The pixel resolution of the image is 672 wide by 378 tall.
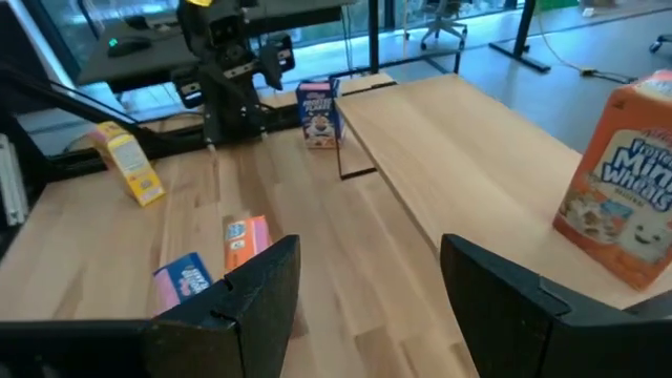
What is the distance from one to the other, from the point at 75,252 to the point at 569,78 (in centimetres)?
327.4

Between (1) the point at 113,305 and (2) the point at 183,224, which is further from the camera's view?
(2) the point at 183,224

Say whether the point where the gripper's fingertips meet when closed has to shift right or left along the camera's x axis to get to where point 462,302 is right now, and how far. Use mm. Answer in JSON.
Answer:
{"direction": "right", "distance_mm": 21}

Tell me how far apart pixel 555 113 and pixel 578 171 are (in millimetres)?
2488

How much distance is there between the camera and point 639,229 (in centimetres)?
21.3

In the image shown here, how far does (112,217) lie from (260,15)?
695 mm

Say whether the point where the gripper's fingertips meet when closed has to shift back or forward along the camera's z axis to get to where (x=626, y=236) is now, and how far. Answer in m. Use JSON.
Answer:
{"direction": "forward", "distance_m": 0.112}

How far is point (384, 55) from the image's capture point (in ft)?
10.722

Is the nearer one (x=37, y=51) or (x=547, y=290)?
(x=547, y=290)

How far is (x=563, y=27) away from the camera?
345.4cm

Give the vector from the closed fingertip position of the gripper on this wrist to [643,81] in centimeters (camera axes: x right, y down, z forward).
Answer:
(16.8, -8.3, 9.1)

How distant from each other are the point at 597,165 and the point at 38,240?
714mm

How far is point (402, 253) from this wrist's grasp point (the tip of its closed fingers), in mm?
359

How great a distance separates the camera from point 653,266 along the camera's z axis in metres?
0.211

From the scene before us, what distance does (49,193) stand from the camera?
61.6cm

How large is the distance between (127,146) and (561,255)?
22.07 inches

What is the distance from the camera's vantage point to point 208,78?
1.532 feet

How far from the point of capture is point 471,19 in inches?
147.66

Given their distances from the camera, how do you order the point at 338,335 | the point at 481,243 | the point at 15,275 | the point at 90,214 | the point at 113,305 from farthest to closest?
the point at 90,214 → the point at 15,275 → the point at 113,305 → the point at 338,335 → the point at 481,243

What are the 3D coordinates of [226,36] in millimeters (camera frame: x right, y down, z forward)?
(-162, -213, 472)

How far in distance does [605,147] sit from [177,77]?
0.482 meters

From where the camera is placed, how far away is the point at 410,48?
11.067 feet

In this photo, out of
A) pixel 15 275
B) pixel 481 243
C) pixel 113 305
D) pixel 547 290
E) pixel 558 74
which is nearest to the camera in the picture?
pixel 547 290

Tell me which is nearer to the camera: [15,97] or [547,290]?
[547,290]

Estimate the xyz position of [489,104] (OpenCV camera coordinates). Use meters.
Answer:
(0.192, -0.111, 0.443)

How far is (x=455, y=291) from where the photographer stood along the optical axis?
0.308 feet

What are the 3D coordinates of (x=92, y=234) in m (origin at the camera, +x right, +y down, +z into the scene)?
(-0.389, 0.071, 0.526)
